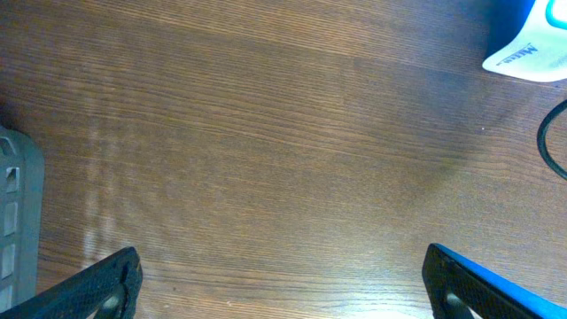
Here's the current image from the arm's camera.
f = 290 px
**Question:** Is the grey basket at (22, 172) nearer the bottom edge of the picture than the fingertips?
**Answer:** no

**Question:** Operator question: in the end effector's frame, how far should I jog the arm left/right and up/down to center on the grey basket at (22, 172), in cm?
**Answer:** left by 24.1 centimetres and down by 5.3 centimetres

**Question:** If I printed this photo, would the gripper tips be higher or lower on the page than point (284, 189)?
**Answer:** lower

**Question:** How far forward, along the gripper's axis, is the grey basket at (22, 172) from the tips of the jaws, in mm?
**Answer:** ~159 millimetres

